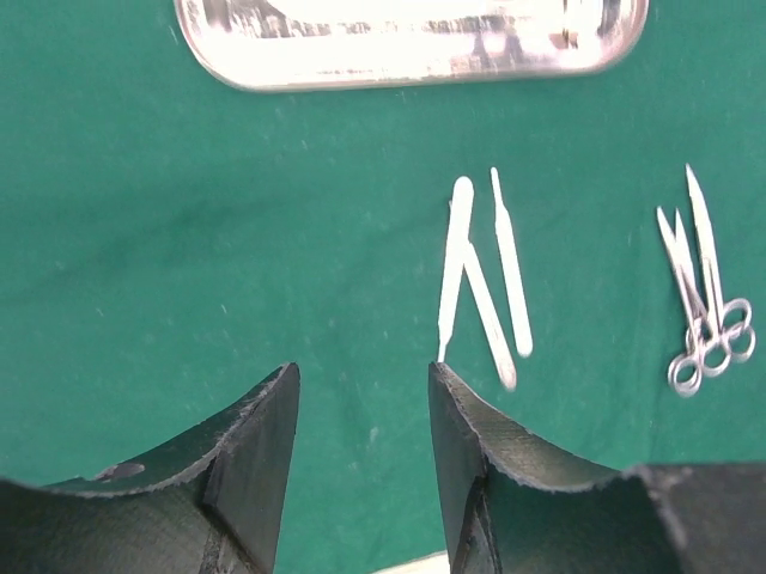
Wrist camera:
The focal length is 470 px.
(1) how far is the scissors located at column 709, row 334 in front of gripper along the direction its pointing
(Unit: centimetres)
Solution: 11.9 cm.
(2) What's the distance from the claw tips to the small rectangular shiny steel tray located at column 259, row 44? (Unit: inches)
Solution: 7.2 in.
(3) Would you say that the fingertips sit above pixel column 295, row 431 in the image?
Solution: Yes.
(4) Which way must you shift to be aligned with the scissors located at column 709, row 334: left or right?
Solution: Right.
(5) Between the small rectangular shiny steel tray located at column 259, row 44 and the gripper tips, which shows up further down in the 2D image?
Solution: The gripper tips.
